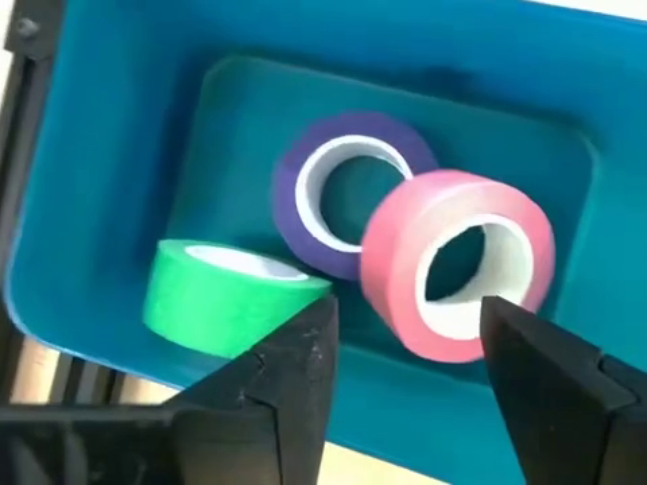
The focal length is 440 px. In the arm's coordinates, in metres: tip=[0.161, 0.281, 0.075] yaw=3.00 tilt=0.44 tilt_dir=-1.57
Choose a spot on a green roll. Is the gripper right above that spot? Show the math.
Green roll: at (217, 297)
Going straight down, the gripper lands at: (409, 317)
Error right in the picture: about -0.057 m
Error up in the picture: about 0.006 m
Picture right, in the arm's axes = (cos(yaw), sin(yaw)) = (cos(3.00), sin(3.00)) = (-0.990, 0.141)
Picture up, in the arm's axes = (-sin(yaw), cos(yaw)) = (-0.141, -0.990)
Move = error right * picture right + error up * picture up = -0.057 * (-0.990, 0.141) + 0.006 * (-0.141, -0.990) = (0.056, -0.014) m
New position = tip + move = (0.161, 0.281) + (0.056, -0.014) = (0.217, 0.267) m
Distance to move = sqrt(0.056^2 + (-0.014)^2) = 0.058 m
Lined up (within 0.02 m)? 0.058 >= 0.02, so no
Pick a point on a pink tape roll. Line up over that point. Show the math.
Pink tape roll: at (454, 270)
Going straight down, the gripper lands at: (409, 317)
Error right in the picture: about 0.019 m
Error up in the picture: about 0.014 m
Picture right, in the arm's axes = (cos(yaw), sin(yaw)) = (cos(3.00), sin(3.00)) = (-0.990, 0.141)
Picture up, in the arm's axes = (-sin(yaw), cos(yaw)) = (-0.141, -0.990)
Move = error right * picture right + error up * picture up = 0.019 * (-0.990, 0.141) + 0.014 * (-0.141, -0.990) = (-0.021, -0.011) m
New position = tip + move = (0.161, 0.281) + (-0.021, -0.011) = (0.140, 0.270) m
Distance to move = sqrt((-0.021)^2 + (-0.011)^2) = 0.024 m
Lined up before the move (within 0.02 m)? 0.024 >= 0.02, so no
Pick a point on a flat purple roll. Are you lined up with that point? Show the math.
Flat purple roll: at (339, 175)
Going straight down, the gripper lands at: (409, 317)
Error right in the picture: about -0.028 m
Error up in the picture: about 0.055 m
Picture right, in the arm's axes = (cos(yaw), sin(yaw)) = (cos(3.00), sin(3.00)) = (-0.990, 0.141)
Picture up, in the arm's axes = (-sin(yaw), cos(yaw)) = (-0.141, -0.990)
Move = error right * picture right + error up * picture up = -0.028 * (-0.990, 0.141) + 0.055 * (-0.141, -0.990) = (0.020, -0.058) m
New position = tip + move = (0.161, 0.281) + (0.020, -0.058) = (0.181, 0.223) m
Distance to move = sqrt(0.020^2 + (-0.058)^2) = 0.061 m
Lined up (within 0.02 m)? 0.061 >= 0.02, so no
